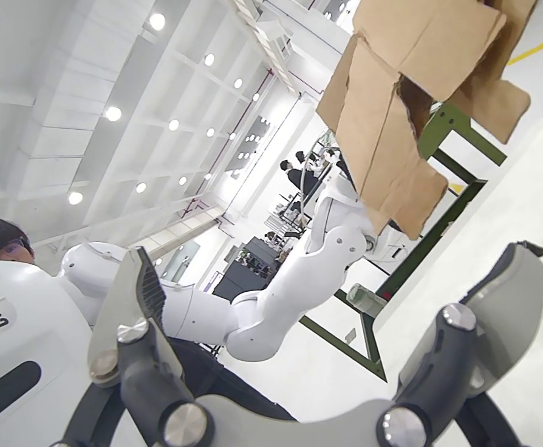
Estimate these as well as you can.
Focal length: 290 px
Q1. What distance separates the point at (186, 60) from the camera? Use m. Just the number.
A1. 4.671

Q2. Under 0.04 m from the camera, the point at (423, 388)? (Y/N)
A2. N

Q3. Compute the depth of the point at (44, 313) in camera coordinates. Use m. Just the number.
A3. 0.303

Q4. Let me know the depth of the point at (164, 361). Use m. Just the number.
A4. 0.079

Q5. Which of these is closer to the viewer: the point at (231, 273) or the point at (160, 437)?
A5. point at (160, 437)

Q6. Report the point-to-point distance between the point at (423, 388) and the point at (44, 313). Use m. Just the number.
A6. 0.358

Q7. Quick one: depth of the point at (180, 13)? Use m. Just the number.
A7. 4.116

